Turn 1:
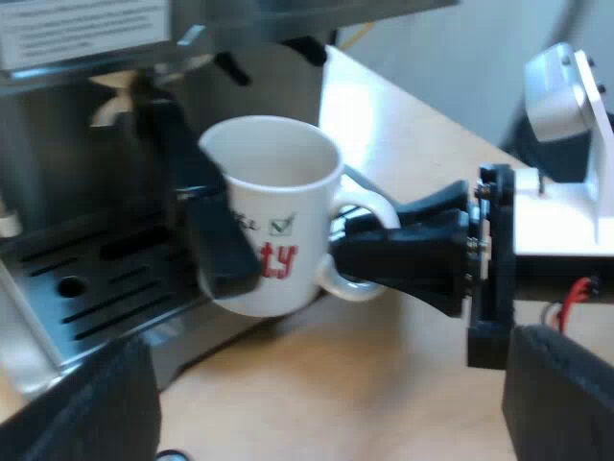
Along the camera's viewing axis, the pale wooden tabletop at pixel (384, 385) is 427 mm out.
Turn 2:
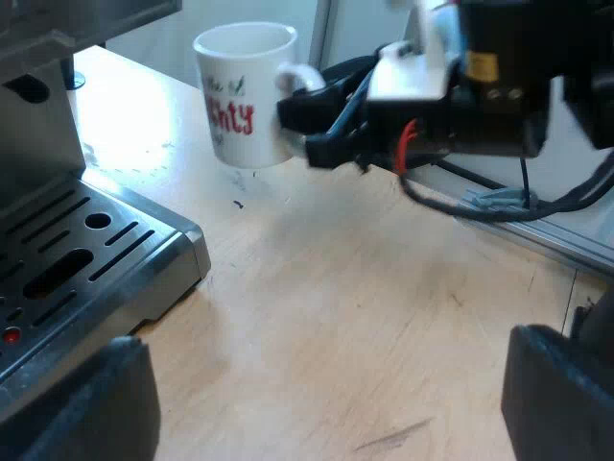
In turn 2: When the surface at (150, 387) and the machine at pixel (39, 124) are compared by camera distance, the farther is the machine at pixel (39, 124).
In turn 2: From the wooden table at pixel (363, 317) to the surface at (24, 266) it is 263 mm.
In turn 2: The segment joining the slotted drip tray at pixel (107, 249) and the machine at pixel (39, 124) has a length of 104 mm.
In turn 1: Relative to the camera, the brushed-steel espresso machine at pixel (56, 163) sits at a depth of 375 mm.
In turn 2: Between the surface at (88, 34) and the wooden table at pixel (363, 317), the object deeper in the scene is the wooden table at pixel (363, 317).
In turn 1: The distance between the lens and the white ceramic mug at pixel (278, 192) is 289 mm.
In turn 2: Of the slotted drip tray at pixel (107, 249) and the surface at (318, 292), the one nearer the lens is the slotted drip tray at pixel (107, 249).
